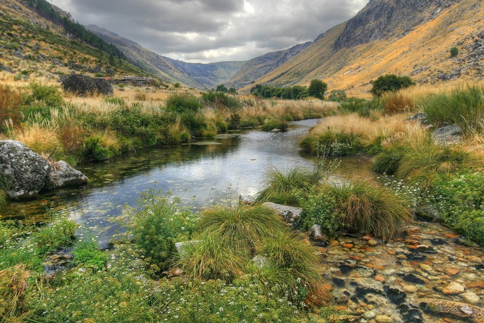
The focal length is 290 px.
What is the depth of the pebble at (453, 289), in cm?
319.7
